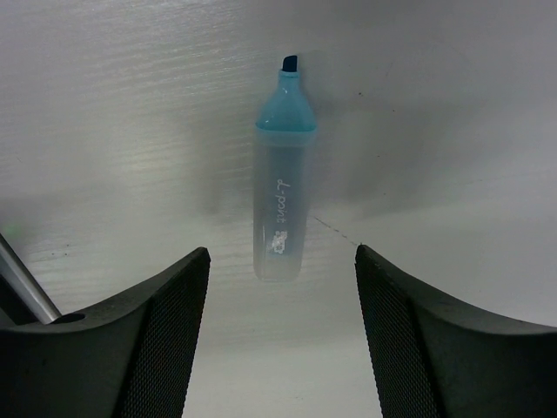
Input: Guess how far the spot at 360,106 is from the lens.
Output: 135mm
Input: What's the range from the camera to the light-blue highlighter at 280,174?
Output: 139mm
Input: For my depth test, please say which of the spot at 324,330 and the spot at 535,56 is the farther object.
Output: the spot at 324,330
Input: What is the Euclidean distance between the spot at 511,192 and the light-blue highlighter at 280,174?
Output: 111mm
